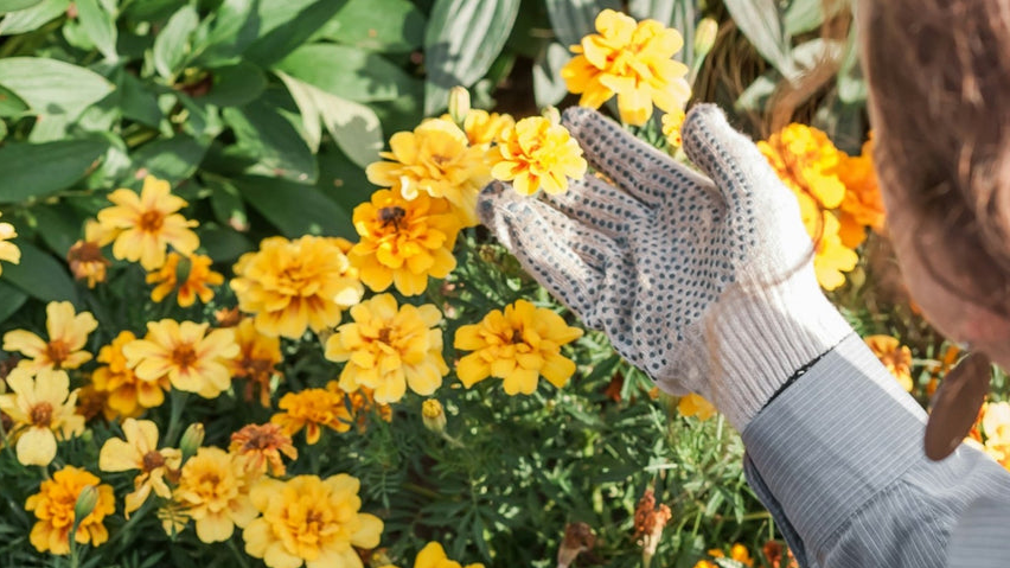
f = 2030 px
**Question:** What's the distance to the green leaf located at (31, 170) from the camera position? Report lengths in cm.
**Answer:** The depth is 132.9 centimeters.

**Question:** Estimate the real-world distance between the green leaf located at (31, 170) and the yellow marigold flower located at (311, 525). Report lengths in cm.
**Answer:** Estimated: 38.4 centimeters.

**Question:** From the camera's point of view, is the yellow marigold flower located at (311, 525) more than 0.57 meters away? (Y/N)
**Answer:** Y

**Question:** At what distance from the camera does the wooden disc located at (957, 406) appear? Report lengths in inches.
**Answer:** It's about 34.6 inches away.

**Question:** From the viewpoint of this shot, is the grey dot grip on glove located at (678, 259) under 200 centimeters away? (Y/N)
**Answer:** Y

